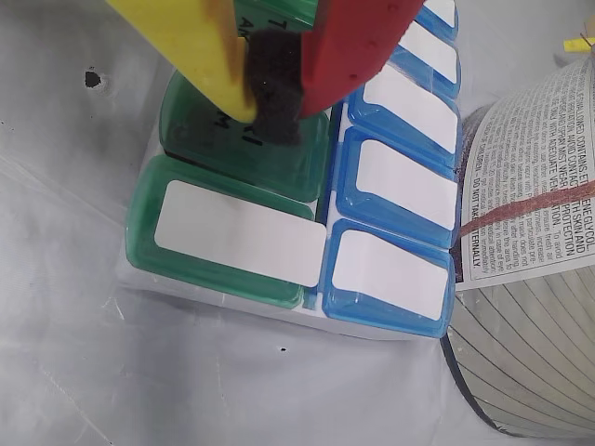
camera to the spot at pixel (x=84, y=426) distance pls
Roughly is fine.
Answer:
The depth of the spot at pixel (x=84, y=426) is 12 centimetres.
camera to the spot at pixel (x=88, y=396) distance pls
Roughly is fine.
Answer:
The depth of the spot at pixel (x=88, y=396) is 12 centimetres.
